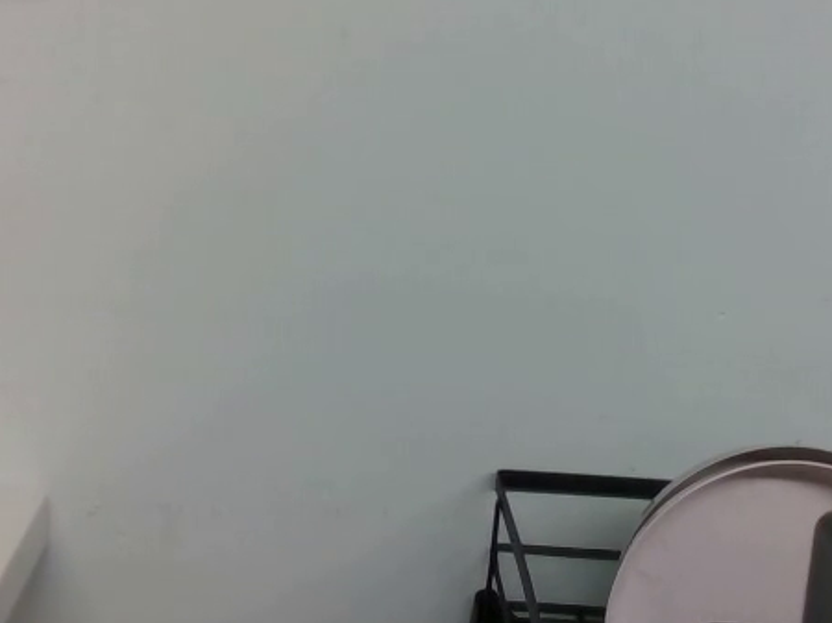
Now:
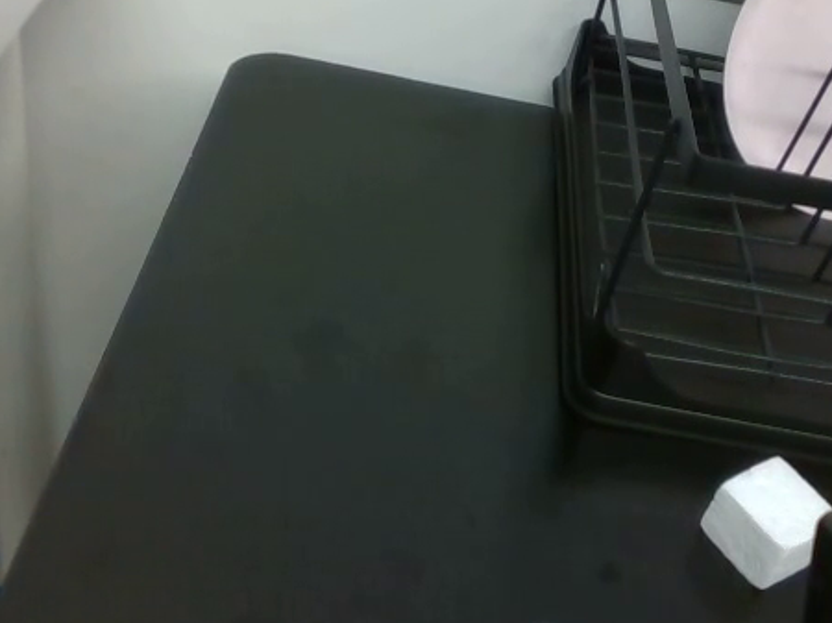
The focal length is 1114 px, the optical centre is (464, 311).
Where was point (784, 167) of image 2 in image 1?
out of view
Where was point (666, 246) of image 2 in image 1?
out of view
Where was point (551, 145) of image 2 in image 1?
out of view
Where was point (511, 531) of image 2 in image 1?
out of view
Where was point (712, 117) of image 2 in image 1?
out of view
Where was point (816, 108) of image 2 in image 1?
out of view
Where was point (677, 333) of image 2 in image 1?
out of view
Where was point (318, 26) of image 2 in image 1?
out of view
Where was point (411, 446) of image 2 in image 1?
out of view
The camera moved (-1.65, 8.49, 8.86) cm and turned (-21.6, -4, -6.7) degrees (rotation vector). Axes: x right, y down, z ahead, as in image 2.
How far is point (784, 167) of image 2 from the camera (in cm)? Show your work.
Match in image 1: out of view, so can't triangulate
Depth ≈ 65.0 cm
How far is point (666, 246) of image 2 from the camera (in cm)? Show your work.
Match in image 1: out of view, so can't triangulate
Depth ≈ 58.0 cm
